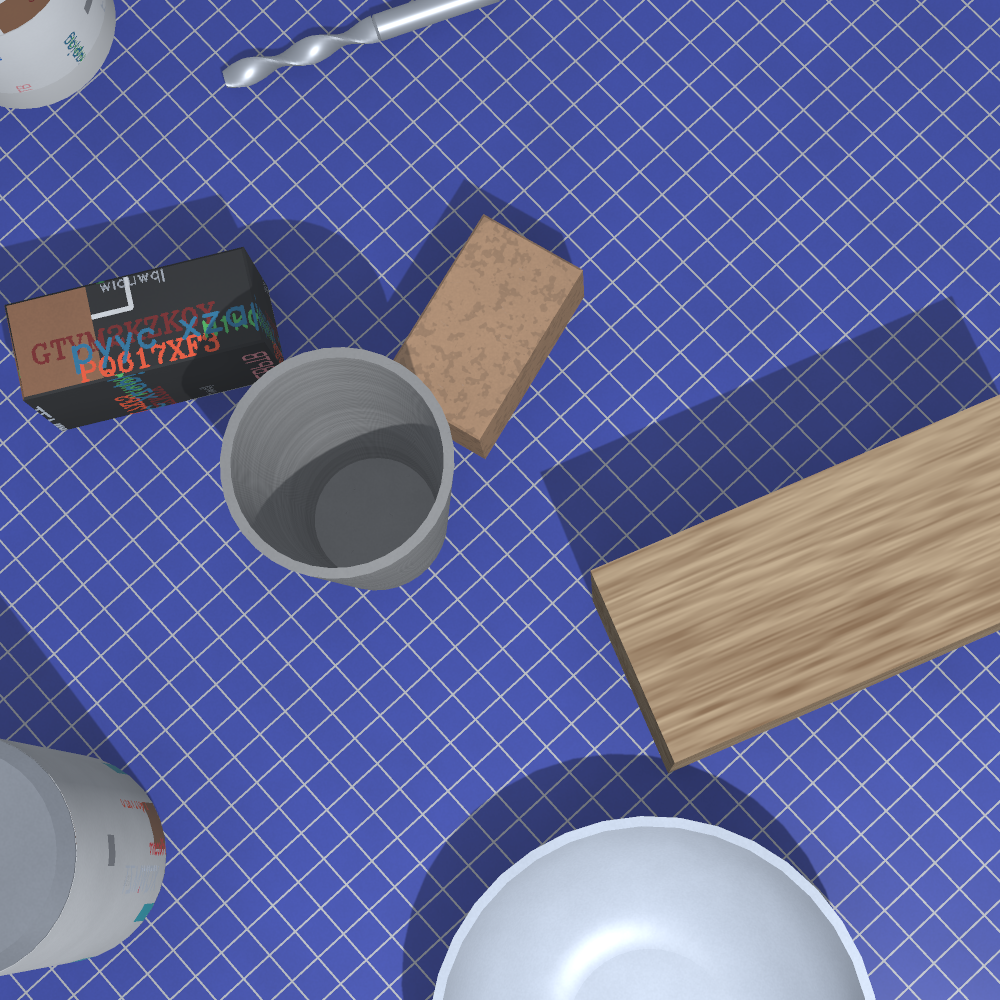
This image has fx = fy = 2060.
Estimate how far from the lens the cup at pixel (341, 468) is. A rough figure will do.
Around 68 centimetres.
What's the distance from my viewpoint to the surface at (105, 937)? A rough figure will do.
Close to 62 centimetres.
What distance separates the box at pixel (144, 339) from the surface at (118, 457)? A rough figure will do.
About 6 centimetres.
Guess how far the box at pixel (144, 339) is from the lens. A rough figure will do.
Somewhere near 65 centimetres.
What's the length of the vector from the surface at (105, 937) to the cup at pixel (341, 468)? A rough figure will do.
I get 17 centimetres.
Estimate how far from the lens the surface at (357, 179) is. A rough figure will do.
Maybe 70 centimetres.
